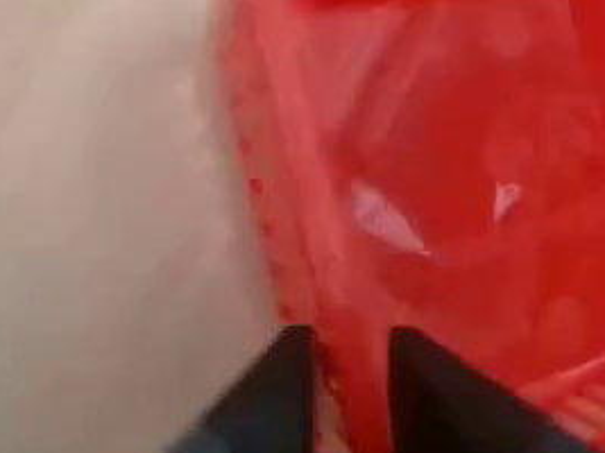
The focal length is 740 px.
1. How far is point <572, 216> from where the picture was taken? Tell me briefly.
It's 16 centimeters away.
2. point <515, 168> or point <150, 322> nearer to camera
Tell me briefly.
Point <150, 322> is closer.
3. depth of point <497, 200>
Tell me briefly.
Somewhere near 15 centimeters.
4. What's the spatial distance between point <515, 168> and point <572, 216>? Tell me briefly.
Best guess: 2 centimeters.
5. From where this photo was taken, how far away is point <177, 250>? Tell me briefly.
I'd say 13 centimeters.
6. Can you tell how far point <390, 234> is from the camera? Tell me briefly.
Maybe 14 centimeters.
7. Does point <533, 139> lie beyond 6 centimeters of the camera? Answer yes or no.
Yes
